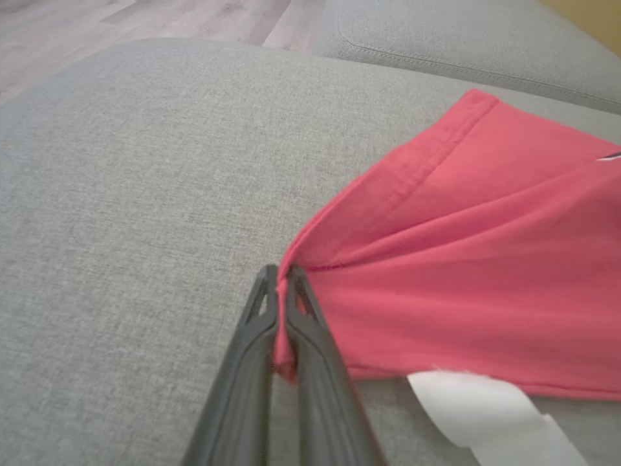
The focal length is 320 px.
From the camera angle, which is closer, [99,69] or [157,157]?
[157,157]

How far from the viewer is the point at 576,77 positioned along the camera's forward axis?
18.90 inches

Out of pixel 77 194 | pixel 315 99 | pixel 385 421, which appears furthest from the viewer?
pixel 315 99

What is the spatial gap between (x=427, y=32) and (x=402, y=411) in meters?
0.537

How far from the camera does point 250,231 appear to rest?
0.452ft

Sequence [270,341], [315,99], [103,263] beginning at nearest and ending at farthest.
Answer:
[270,341], [103,263], [315,99]

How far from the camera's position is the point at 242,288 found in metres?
0.119

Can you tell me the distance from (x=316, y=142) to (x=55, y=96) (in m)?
0.192

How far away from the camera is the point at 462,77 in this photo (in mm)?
468

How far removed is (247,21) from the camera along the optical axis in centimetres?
151.8

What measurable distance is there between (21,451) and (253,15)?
190.7cm

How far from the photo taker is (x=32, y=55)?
1002 mm

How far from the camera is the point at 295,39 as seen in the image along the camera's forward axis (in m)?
1.437

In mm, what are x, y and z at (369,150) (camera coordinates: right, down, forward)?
(33, -48, 189)

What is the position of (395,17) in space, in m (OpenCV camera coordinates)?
(0.131, -0.335, 0.509)

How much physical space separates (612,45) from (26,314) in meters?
1.030

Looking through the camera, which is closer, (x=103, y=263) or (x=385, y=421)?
(x=385, y=421)

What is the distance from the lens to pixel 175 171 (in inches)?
6.23

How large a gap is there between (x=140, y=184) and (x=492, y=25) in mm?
614

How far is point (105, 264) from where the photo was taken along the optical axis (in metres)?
0.118

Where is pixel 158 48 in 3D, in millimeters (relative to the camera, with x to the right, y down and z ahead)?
(-141, -173, 285)

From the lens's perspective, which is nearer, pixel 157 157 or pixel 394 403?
pixel 394 403

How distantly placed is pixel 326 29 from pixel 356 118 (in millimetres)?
425
